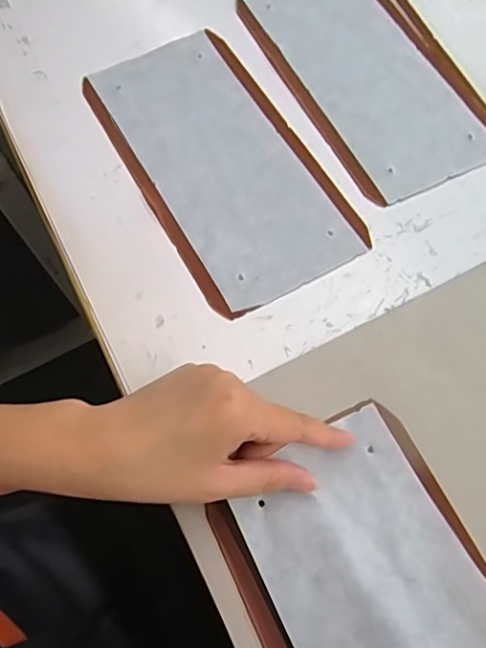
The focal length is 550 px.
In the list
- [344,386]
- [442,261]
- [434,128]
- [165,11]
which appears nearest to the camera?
[344,386]

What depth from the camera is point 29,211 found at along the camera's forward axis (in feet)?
2.275

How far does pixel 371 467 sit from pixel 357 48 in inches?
13.98

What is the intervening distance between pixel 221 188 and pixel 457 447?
0.248 metres

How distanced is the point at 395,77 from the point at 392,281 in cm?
19.2

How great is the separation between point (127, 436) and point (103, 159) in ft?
0.785

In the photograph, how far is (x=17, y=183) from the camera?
0.657 m

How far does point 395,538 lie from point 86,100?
40.3 cm

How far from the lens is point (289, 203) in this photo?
414mm

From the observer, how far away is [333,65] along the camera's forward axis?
0.464m

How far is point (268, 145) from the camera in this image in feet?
1.430

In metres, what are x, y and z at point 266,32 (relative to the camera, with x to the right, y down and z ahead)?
(0.021, -0.255, 0.480)

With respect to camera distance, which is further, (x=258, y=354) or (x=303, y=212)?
(x=303, y=212)

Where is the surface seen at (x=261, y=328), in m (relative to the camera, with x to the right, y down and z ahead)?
(0.013, 0.003, 0.371)

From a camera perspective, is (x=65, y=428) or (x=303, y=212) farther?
(x=303, y=212)

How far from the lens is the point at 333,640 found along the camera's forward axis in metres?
0.283

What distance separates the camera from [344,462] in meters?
0.326

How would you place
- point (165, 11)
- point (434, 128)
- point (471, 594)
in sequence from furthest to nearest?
1. point (165, 11)
2. point (434, 128)
3. point (471, 594)

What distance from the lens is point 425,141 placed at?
1.397 feet

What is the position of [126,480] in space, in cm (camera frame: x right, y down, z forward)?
(-5.9, 7.9, 27.9)

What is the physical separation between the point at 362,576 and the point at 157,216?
0.274m

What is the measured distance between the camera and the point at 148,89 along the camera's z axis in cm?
46.1

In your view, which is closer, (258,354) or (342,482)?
(342,482)
